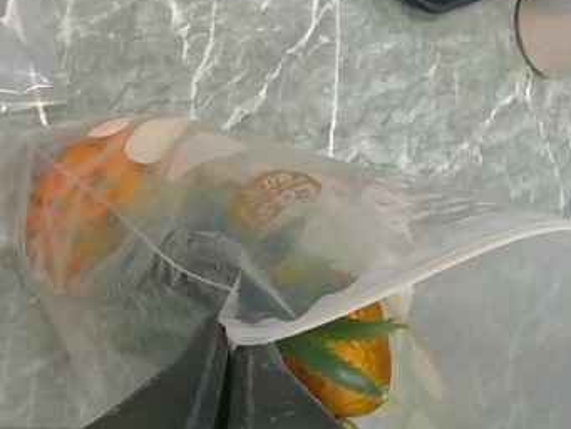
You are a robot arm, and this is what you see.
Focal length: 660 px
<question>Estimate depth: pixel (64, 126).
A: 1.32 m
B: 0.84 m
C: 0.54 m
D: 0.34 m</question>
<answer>D</answer>
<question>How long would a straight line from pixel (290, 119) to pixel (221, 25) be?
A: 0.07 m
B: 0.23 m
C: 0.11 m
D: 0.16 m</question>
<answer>A</answer>
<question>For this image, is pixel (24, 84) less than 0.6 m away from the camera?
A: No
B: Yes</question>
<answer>B</answer>
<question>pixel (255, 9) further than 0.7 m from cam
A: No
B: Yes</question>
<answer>A</answer>
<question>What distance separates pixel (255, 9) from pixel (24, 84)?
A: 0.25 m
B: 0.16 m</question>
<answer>B</answer>
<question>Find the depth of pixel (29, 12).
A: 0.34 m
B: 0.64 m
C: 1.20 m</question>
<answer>A</answer>
